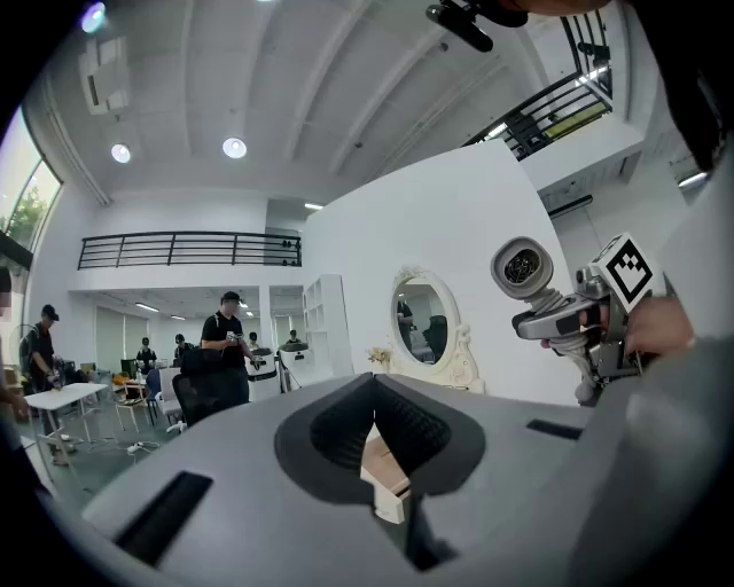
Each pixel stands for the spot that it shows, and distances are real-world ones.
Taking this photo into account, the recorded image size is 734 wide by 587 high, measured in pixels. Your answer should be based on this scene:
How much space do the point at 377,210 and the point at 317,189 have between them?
4063mm

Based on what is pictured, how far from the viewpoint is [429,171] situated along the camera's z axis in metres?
0.972

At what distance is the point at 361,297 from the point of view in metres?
1.635

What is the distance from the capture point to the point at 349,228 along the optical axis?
1861 millimetres

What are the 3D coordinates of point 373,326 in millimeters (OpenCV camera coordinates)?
(48, 308, 1478)

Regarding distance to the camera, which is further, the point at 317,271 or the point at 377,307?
the point at 317,271

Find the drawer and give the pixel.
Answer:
(385, 468)

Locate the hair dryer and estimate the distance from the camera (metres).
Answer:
[521, 268], 0.155 metres

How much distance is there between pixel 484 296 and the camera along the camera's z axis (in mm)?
740

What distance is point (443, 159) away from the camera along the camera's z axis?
2.883ft

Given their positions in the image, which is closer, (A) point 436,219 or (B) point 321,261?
(A) point 436,219

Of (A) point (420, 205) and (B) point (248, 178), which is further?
(B) point (248, 178)

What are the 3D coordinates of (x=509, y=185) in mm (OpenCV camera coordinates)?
(664, -496, 597)

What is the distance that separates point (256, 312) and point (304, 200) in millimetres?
3380

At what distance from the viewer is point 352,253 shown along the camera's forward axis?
1.776 meters

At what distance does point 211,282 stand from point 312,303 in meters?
2.429

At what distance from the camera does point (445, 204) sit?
0.899 meters

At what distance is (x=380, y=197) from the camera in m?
1.400

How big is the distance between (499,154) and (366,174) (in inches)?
207.88
